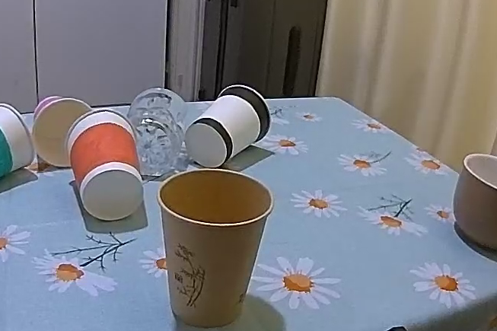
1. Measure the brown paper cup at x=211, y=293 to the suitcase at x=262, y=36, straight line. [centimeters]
120.2cm
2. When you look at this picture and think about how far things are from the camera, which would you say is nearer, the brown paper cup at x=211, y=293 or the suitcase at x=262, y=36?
the brown paper cup
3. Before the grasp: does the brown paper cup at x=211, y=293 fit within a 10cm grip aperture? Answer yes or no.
yes
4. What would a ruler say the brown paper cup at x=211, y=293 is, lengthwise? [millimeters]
104mm
